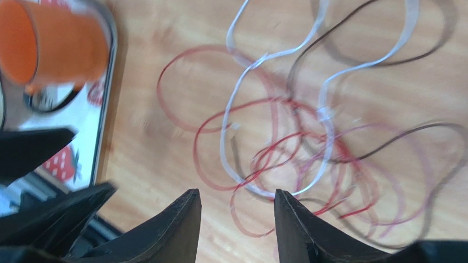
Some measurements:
Is the orange mug inside a full-height crop that spans from the image's left edge to the gripper?
Yes
From the wrist camera's view, if the gripper slides right, is it moving away from or toward the orange mug?
Away from
